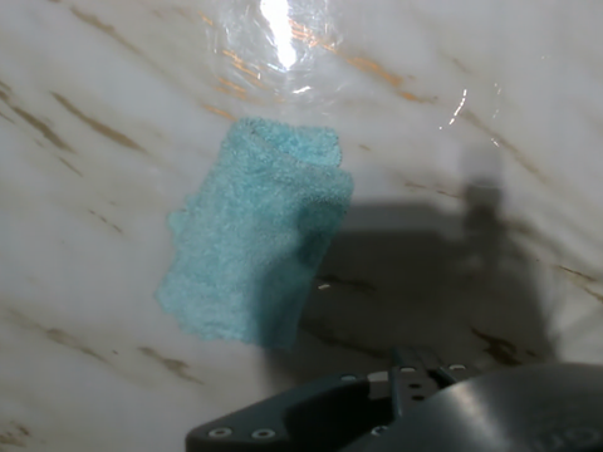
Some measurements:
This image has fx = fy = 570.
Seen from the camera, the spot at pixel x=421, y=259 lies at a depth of 43 cm.
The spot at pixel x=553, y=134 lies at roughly 41 cm from the camera.
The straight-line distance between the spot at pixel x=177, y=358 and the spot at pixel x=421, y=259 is 20 cm.
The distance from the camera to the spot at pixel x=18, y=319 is 43 cm.
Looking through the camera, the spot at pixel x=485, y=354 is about 44 cm away.
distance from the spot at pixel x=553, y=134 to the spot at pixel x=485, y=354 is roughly 17 cm
